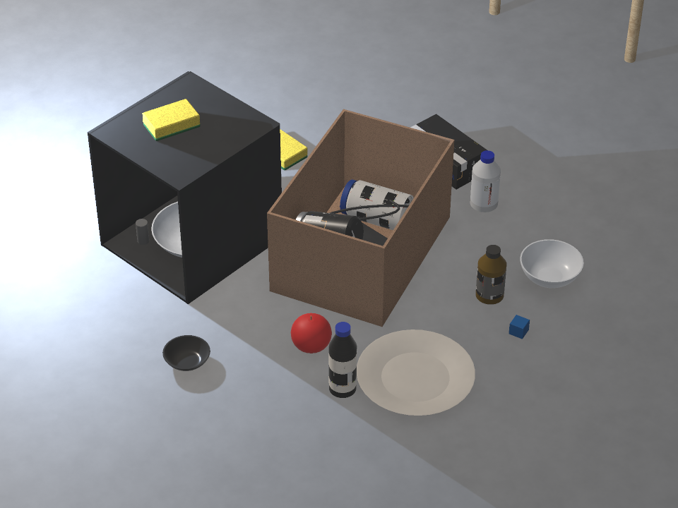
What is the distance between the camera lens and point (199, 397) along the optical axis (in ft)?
11.50

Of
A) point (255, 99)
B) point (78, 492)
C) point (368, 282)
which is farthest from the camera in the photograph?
point (255, 99)

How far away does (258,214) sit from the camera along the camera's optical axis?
374.5cm

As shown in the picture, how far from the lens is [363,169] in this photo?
12.866 ft

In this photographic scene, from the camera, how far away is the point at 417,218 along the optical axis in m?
3.66

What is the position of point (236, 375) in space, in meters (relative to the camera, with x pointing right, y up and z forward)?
(-0.207, -0.246, 3.550)

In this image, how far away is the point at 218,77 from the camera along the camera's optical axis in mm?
4289

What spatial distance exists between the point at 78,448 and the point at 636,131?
5.110 ft

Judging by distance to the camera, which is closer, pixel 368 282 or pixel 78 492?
pixel 78 492

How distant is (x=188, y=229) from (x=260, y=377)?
33.3 cm

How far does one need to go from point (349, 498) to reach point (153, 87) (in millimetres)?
1362

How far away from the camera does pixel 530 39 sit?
4409 mm

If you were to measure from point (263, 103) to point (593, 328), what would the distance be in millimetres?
1041

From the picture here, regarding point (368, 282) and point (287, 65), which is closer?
point (368, 282)

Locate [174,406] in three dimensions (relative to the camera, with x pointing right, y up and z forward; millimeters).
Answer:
(-325, -303, 3487)

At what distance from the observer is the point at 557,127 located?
4.15 m

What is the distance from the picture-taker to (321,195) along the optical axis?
385.3cm
